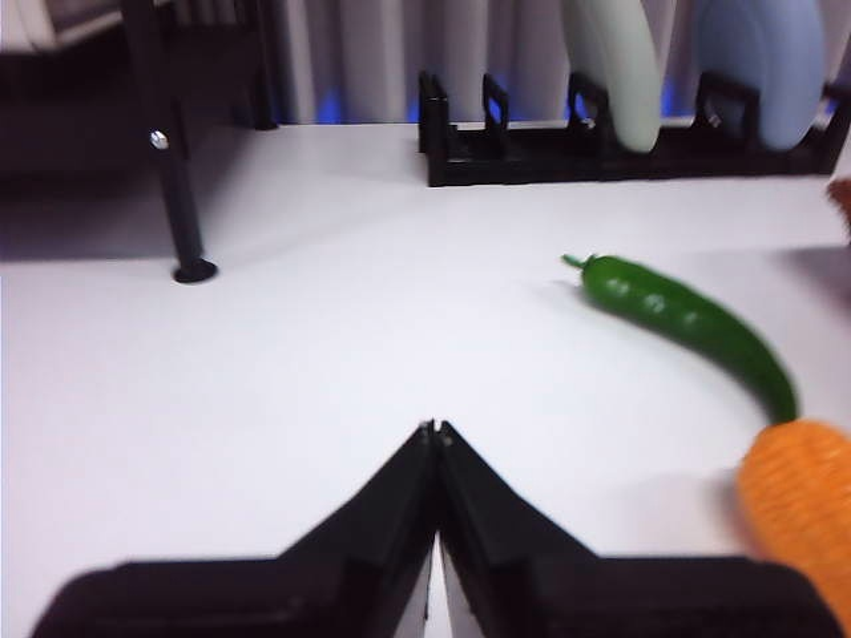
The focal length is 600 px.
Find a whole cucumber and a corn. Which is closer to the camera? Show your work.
Whole cucumber: at (690, 327), depth: about 33.4 cm
Corn: at (806, 513), depth: about 19.9 cm
Depths: 19.9 < 33.4
Closer to the camera: corn
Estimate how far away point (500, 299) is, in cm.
39.3
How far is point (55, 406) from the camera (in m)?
0.297
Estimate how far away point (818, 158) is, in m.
0.588
